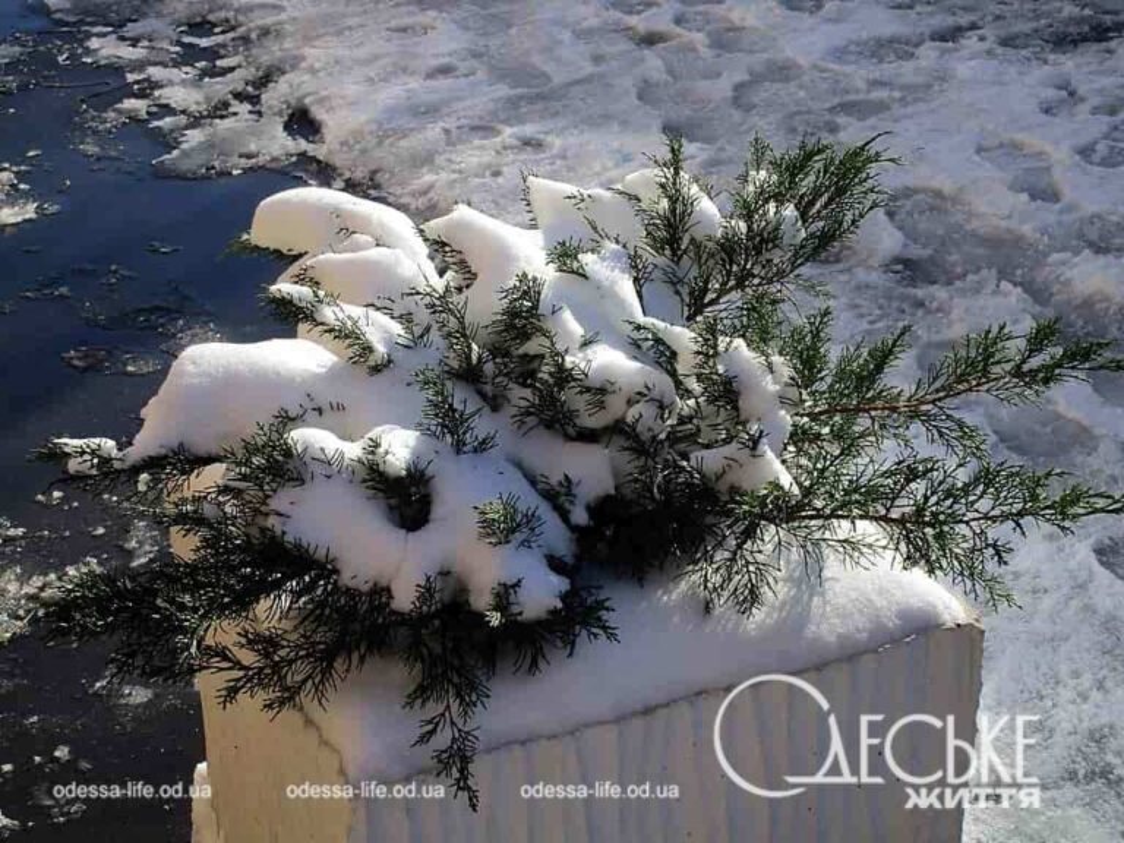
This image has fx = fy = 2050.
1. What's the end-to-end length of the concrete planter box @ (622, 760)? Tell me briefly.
The longest measurement of the concrete planter box @ (622, 760) is around 1.8 ft.
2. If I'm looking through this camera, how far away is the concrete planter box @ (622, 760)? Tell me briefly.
Relative to the camera, the concrete planter box @ (622, 760) sits at a depth of 4.6 ft.
